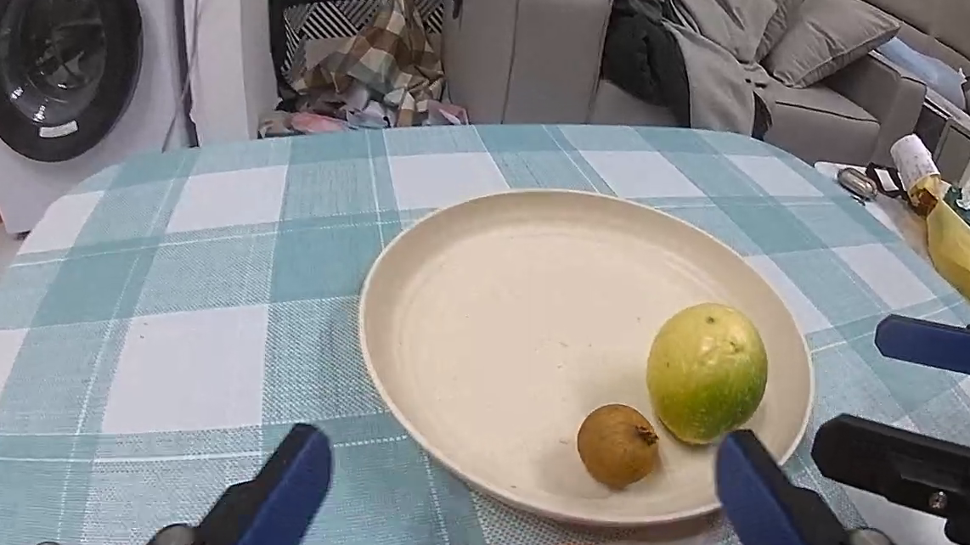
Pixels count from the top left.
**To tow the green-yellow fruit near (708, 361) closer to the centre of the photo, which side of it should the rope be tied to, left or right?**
left

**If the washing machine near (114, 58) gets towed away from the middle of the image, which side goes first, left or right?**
left

